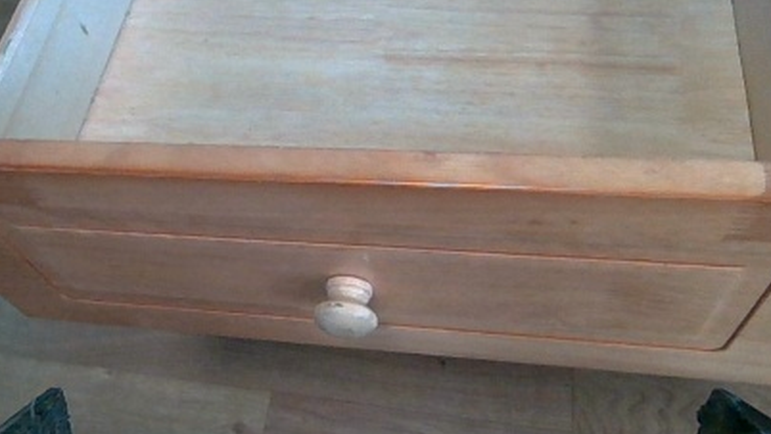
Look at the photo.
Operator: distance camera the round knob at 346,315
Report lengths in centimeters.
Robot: It's 29.0 cm away.
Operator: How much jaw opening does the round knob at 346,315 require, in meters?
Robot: I'd put it at 0.019 m.
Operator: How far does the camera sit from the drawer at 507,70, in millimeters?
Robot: Estimated at 388 mm.
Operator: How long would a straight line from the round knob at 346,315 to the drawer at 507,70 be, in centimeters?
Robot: About 17.4 cm apart.
